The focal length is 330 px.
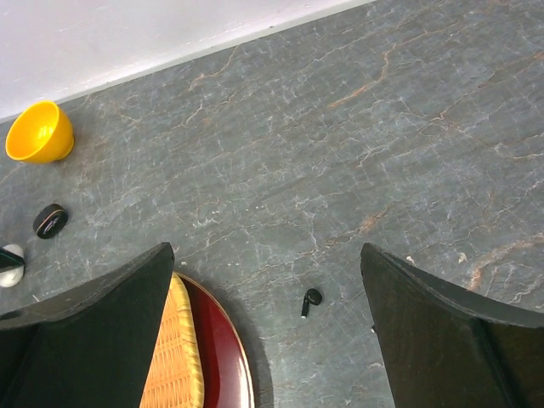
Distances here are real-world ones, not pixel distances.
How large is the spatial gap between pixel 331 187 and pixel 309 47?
0.230 meters

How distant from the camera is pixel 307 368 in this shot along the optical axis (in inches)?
13.03

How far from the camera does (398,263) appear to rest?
0.373ft

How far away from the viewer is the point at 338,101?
1.424ft

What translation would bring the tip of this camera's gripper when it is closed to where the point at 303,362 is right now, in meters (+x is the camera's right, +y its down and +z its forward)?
(0.035, 0.139, 0.186)

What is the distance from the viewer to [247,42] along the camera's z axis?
0.532 metres

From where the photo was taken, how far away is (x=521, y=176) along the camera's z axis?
331 millimetres

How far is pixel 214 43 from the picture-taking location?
0.557 metres

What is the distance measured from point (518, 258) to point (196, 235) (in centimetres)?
35.0

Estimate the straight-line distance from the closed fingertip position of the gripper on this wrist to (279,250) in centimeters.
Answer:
24.0

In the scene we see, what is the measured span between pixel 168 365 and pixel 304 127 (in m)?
0.328

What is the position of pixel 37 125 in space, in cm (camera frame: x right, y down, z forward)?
(-40.4, -13.8, 57.0)

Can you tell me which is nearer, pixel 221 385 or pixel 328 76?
pixel 221 385

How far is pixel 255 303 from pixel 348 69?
1.072ft

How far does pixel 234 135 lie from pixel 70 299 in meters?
0.403

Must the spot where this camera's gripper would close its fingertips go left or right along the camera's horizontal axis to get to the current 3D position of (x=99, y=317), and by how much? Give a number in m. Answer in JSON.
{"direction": "left", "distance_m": 0.042}

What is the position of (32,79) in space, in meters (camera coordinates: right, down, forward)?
(-0.457, -0.241, 0.632)

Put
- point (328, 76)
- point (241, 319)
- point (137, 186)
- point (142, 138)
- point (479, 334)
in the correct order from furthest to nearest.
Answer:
point (142, 138), point (137, 186), point (328, 76), point (241, 319), point (479, 334)

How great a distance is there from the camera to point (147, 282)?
4.67 inches

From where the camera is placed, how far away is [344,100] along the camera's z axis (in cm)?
43.2

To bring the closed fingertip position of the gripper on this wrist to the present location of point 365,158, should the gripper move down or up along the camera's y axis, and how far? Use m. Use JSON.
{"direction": "up", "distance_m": 0.075}

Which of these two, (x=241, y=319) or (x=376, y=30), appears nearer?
(x=241, y=319)

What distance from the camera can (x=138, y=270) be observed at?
0.365ft

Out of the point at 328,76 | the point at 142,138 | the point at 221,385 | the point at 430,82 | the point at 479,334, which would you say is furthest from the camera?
the point at 142,138

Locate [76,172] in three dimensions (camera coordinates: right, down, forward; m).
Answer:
(-0.325, -0.055, 0.553)

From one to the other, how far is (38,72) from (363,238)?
25.97 inches

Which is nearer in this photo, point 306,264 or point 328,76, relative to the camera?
point 306,264
